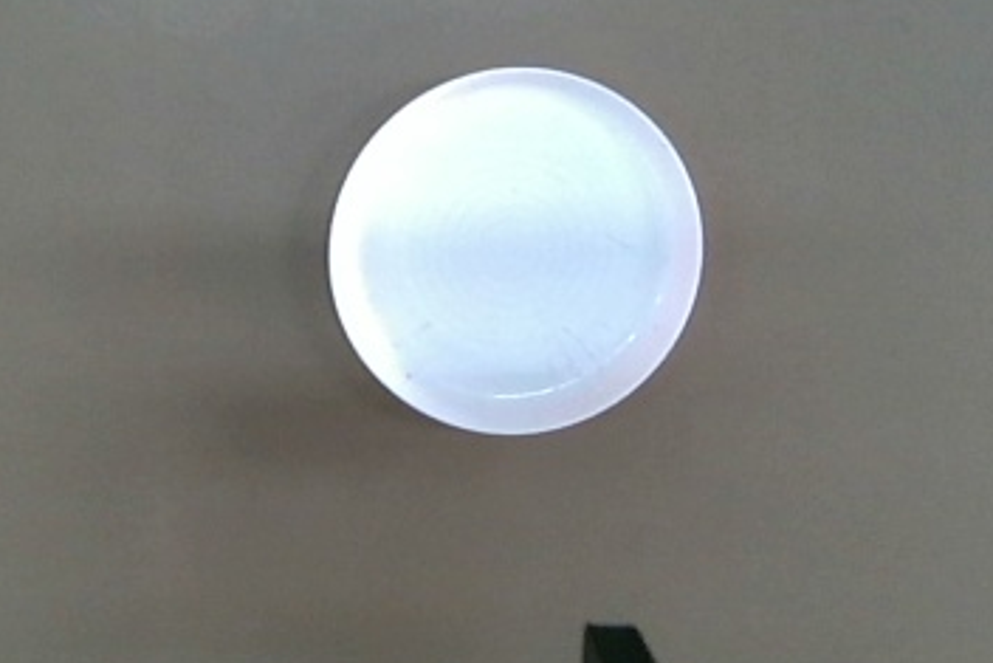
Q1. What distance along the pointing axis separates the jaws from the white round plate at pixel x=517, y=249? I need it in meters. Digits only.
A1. 0.391

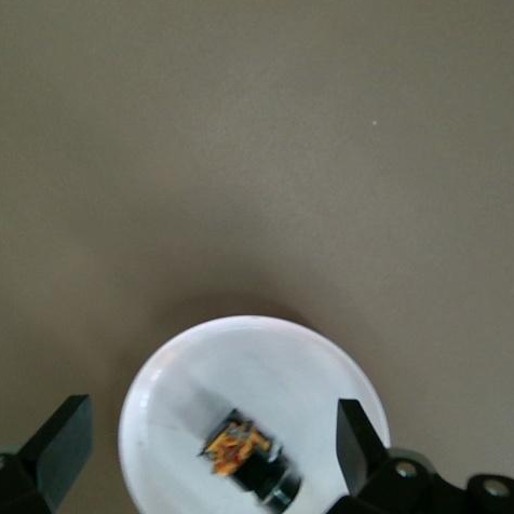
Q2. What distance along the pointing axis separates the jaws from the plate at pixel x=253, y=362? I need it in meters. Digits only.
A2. 0.125

